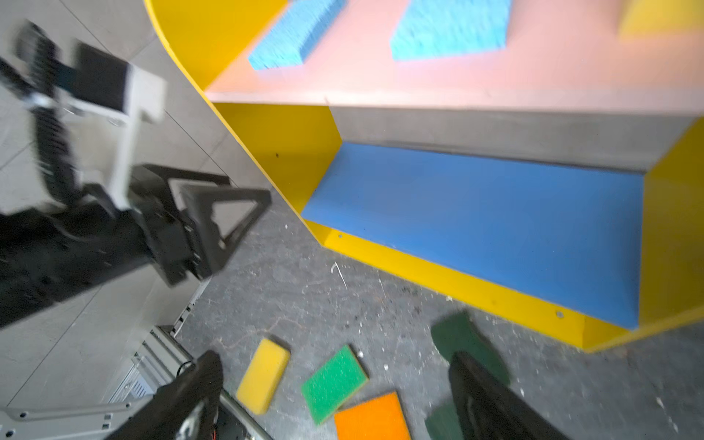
Suppose the image is cut down the middle and the two halves trade places. Would the part of the blue board seen at x=539, y=228 then sit in the right-hand half?
(A) yes (B) no
=> (B)
A robot ignoring depth compares the image sizes of the light blue sponge seen at x=443, y=28 and the orange sponge seen at x=375, y=419. Would it underestimate or overestimate the true size of the orange sponge seen at x=375, y=419 relative to the light blue sponge seen at x=443, y=28?
(A) underestimate (B) overestimate
=> (A)
If the items were numbered upward starting from the bottom of the picture, which of the light blue sponge seen at x=443, y=28 or the orange sponge seen at x=375, y=419 gets the larger number?
(A) the orange sponge (B) the light blue sponge
=> (B)
